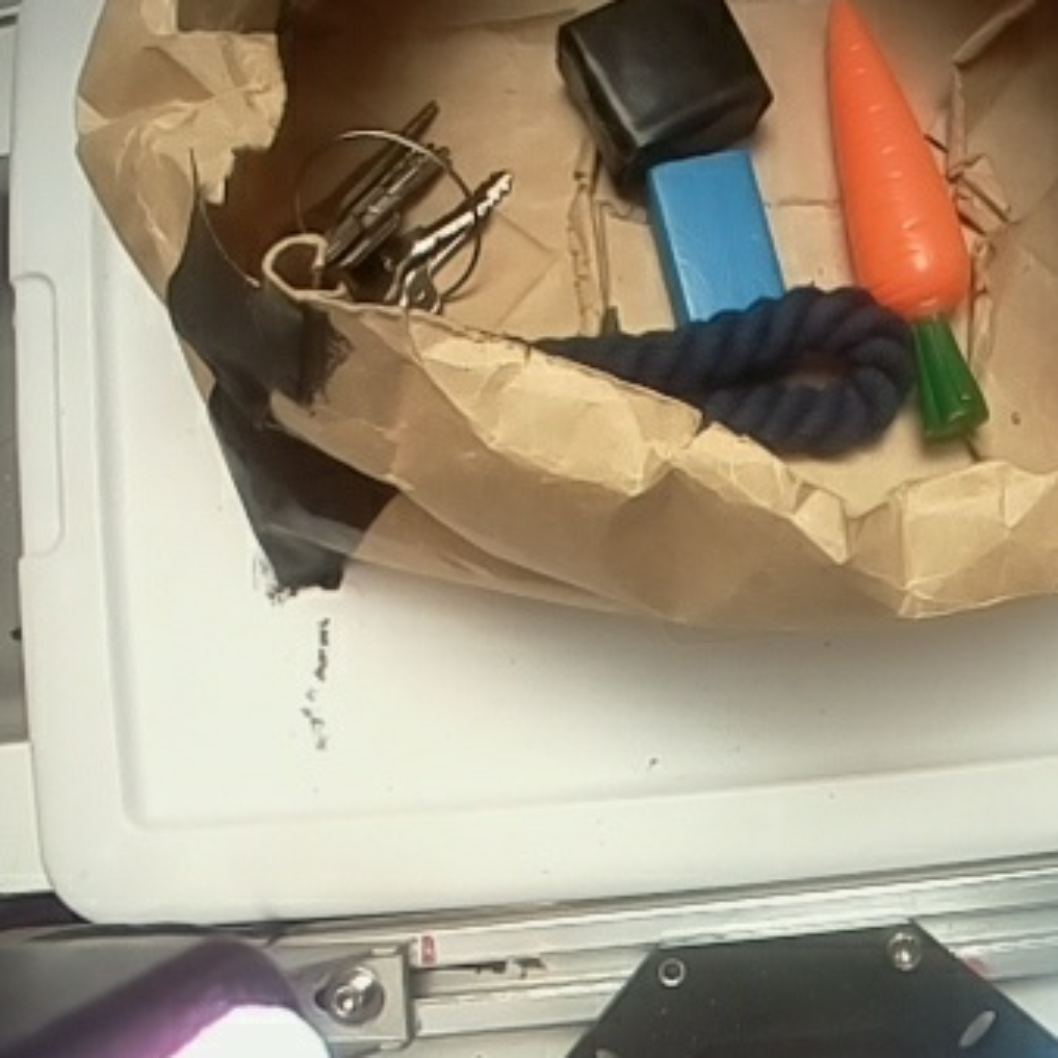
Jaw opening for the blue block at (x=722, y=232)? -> approx. 3.1 centimeters
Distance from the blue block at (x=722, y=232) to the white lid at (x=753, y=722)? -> approx. 13.2 centimeters
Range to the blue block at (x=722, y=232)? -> approx. 27.5 centimeters
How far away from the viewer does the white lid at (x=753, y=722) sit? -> approx. 28.0 centimeters
